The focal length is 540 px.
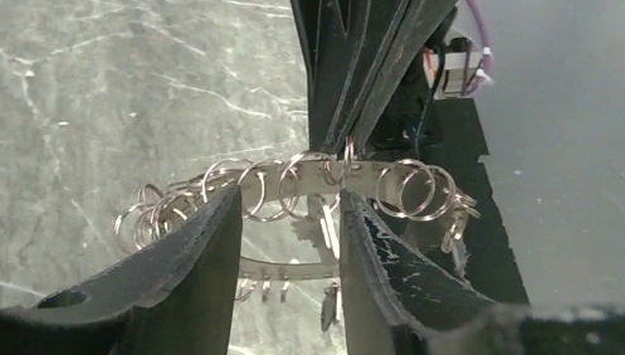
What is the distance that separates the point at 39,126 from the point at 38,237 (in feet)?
0.37

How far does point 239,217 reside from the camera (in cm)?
13.9

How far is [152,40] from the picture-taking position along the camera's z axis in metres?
0.57

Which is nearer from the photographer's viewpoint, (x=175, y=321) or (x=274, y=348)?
(x=175, y=321)

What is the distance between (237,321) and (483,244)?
0.22 metres

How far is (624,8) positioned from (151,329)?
71.4cm

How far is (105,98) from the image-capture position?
0.54 metres

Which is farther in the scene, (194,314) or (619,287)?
(619,287)

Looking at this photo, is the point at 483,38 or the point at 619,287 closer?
the point at 619,287

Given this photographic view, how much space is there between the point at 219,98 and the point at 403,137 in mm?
187

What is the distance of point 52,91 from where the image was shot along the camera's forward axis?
53.7 cm

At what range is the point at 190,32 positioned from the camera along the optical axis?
22.79 inches

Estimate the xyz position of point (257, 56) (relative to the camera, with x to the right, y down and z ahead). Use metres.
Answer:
(-0.059, -0.129, 0.569)

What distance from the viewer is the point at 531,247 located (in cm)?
49.0

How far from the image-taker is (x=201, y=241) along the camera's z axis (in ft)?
0.34

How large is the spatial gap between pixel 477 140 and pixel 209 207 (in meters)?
0.45

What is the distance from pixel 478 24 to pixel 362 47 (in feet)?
1.60

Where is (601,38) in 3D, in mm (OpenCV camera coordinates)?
(328, -158, 602)

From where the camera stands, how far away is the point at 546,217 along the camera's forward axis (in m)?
0.50

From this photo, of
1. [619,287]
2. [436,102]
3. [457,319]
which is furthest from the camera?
[436,102]

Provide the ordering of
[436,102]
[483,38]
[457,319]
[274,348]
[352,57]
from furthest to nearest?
[483,38], [436,102], [274,348], [352,57], [457,319]

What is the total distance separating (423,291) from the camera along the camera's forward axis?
8.1cm

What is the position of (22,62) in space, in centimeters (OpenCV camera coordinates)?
(-30.1, -11.9, 55.0)
